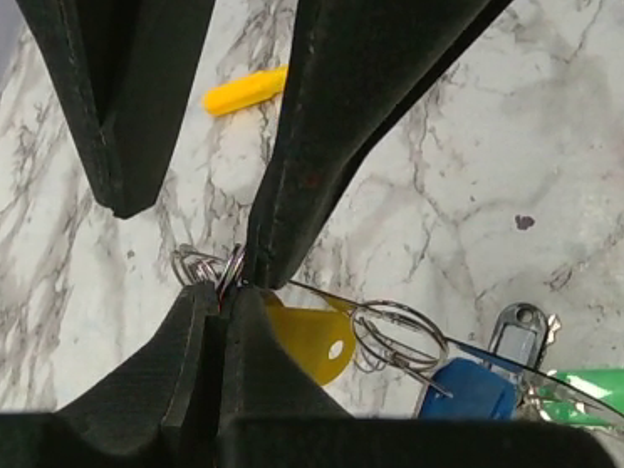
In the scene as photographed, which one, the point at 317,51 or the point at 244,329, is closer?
the point at 317,51

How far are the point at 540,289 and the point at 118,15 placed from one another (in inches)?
10.33

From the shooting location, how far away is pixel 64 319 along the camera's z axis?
0.482 m

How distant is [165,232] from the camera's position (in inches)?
18.07

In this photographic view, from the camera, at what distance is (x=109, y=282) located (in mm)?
470

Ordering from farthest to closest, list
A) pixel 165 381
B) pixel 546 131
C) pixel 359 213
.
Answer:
pixel 359 213
pixel 546 131
pixel 165 381

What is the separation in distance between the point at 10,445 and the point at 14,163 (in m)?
0.647

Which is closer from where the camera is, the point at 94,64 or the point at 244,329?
the point at 94,64

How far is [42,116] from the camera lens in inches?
24.23

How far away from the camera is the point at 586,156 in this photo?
1.056 ft

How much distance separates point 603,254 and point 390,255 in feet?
0.338

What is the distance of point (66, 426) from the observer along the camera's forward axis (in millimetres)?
40

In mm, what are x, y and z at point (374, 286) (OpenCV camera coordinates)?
(33, 28, 355)

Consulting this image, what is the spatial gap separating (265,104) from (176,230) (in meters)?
0.107

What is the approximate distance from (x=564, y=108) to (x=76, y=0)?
30.2cm

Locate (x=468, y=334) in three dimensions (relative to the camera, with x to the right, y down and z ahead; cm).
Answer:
(7.3, 4.7, 31.9)

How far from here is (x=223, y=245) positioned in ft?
1.390

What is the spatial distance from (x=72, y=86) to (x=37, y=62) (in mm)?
648

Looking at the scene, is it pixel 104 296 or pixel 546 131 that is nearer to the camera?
pixel 546 131

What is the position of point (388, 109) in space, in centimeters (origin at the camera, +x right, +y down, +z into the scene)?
(0.9, -1.4, 7.6)

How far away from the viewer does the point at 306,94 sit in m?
0.076

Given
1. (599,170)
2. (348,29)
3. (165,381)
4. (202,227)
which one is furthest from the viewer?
(202,227)

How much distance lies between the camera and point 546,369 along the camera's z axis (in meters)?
0.295
